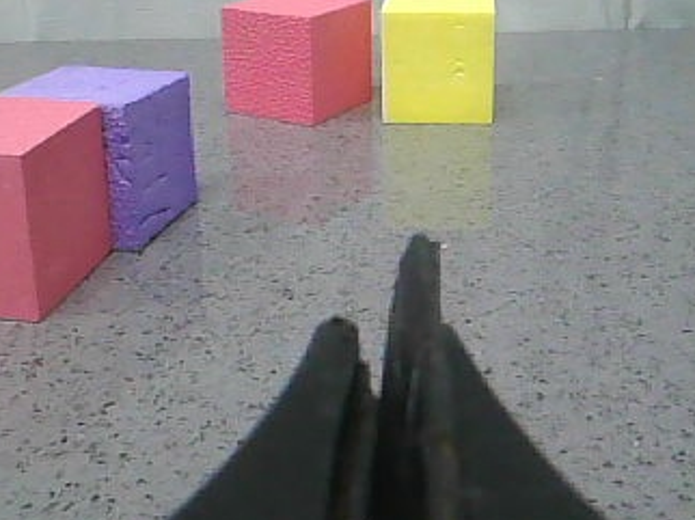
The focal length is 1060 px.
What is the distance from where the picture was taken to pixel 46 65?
2.325 ft

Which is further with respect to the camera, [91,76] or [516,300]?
[91,76]

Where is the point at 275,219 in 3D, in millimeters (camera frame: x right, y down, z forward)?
(-30, -17, 449)

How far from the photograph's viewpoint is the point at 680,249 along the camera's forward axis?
40.9cm

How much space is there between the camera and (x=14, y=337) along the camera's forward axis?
362 millimetres

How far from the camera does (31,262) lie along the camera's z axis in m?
0.36

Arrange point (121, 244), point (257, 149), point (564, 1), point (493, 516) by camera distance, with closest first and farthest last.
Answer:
point (493, 516), point (121, 244), point (257, 149), point (564, 1)

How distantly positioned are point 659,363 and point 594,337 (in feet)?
0.08

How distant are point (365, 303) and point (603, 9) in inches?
18.99

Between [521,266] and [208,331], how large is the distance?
12.0 centimetres

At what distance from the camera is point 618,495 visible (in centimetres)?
27.4

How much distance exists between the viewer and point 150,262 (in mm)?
414

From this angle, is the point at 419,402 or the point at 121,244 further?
the point at 121,244

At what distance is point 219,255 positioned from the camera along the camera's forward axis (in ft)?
1.36

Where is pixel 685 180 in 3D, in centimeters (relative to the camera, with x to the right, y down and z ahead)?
(15.4, -3.6, 47.7)

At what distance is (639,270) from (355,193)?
0.455 feet

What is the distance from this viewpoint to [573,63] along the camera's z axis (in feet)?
2.24

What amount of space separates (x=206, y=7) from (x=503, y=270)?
447 mm

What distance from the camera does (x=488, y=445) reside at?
3.39 inches

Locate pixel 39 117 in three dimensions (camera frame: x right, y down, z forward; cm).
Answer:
(-11.0, -5.1, 38.1)

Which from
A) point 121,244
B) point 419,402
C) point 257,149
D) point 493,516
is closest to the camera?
point 493,516

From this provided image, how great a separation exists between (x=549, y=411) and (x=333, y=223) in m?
0.16
